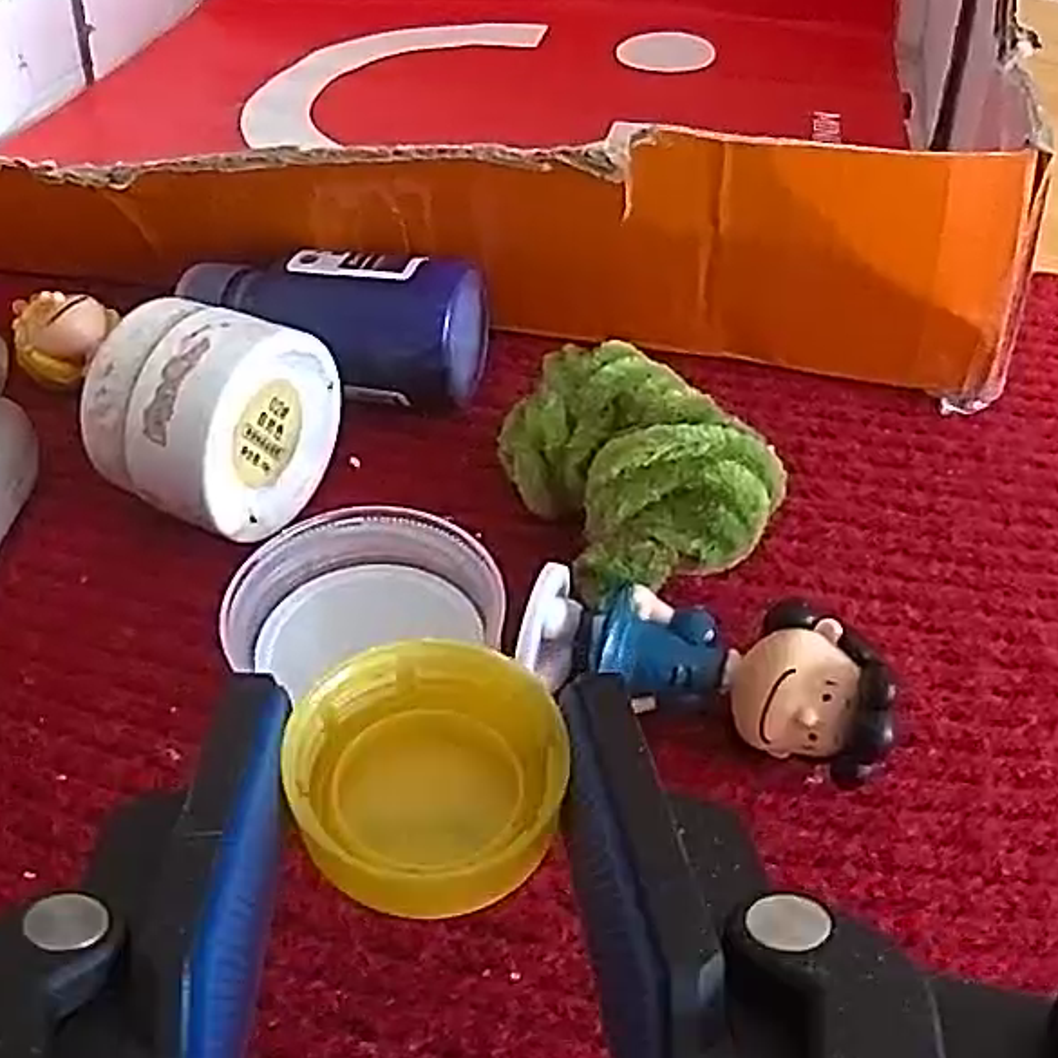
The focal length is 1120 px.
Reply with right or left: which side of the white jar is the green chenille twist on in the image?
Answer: right
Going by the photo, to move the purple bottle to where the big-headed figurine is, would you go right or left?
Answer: right
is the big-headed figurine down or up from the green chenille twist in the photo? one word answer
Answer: down
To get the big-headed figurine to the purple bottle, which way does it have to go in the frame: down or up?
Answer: up
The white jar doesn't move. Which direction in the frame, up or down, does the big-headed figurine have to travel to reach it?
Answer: up
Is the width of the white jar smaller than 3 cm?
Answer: no
